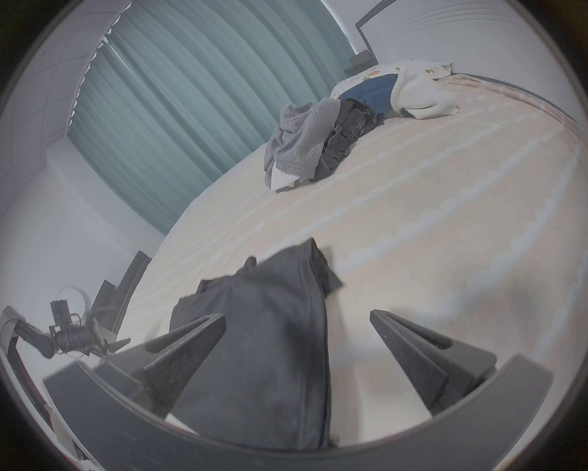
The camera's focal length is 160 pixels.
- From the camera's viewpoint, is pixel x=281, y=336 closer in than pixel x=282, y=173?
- Yes
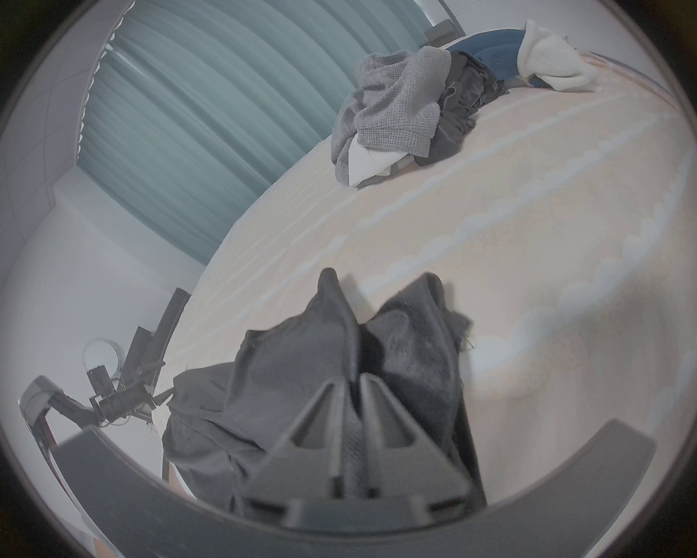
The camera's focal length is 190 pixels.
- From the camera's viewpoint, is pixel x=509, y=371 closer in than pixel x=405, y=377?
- Yes
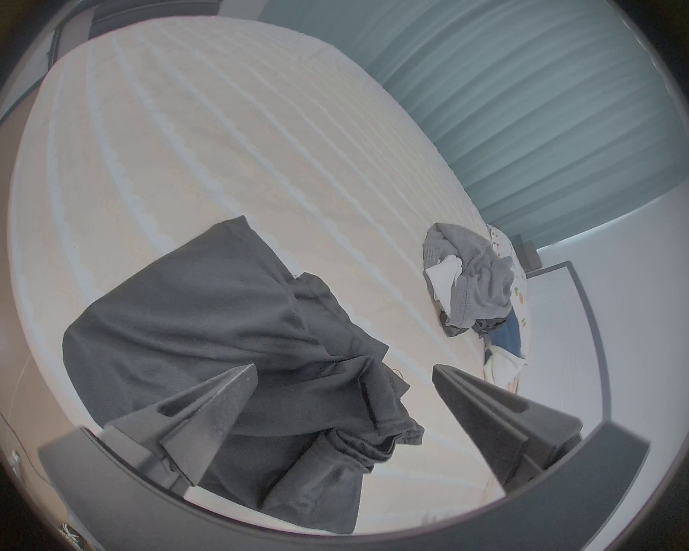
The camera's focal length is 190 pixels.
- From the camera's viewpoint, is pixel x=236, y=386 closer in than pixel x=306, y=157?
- Yes
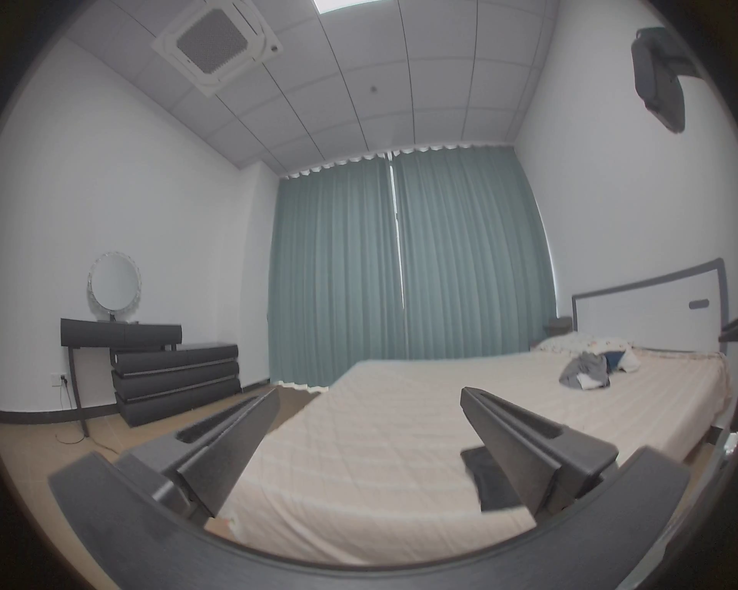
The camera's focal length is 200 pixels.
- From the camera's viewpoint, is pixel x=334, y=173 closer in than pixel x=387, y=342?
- No
